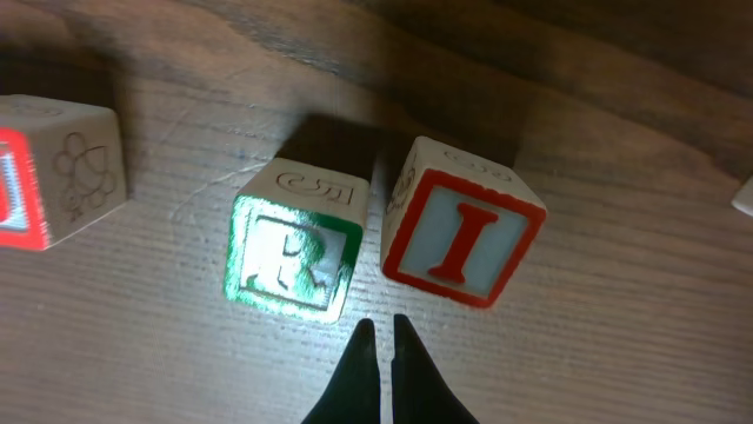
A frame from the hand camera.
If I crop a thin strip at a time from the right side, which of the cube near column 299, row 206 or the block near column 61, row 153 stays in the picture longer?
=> the block
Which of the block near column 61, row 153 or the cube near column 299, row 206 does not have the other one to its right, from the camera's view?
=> the cube
